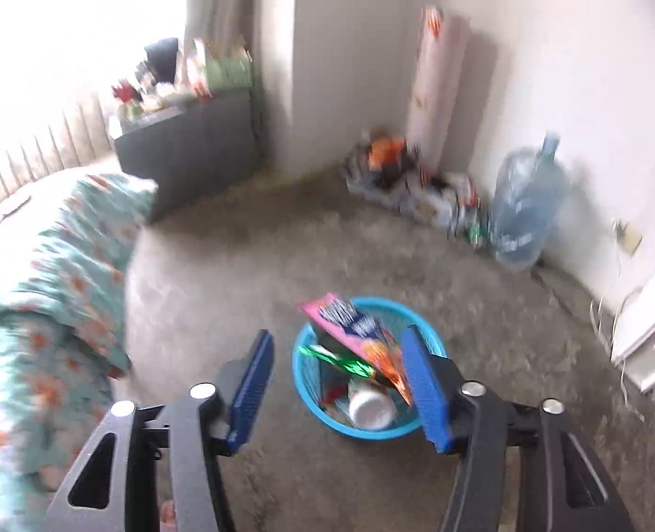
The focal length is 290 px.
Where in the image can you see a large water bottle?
(524,208)

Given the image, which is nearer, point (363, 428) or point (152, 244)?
point (363, 428)

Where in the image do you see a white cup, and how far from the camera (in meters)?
[370, 408], 0.374 meters

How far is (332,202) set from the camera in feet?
3.726

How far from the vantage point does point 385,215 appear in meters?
1.086

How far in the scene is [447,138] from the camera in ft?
3.790

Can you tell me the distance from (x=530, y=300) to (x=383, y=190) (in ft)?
2.217

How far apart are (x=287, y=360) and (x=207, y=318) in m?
0.263

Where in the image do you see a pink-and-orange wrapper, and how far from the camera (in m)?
[358,335], 0.395 m

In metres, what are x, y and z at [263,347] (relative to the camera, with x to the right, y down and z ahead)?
(-0.025, 0.031, 0.106)

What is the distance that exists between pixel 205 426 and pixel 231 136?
1190 mm

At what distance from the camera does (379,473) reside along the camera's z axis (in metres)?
0.486

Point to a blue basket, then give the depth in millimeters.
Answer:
[308,377], 449 millimeters

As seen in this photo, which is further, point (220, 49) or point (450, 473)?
point (220, 49)

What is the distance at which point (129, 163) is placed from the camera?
0.818 meters

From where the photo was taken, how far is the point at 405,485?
18.21 inches

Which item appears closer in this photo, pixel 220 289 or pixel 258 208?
pixel 220 289

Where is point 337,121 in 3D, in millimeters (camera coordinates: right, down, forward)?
(42, -651, 1185)

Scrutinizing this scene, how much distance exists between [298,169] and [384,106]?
0.554 m

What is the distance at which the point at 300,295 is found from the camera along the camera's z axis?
2.673ft

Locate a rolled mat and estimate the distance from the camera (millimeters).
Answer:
[437,82], 870 millimeters

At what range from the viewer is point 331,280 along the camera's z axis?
0.855 meters
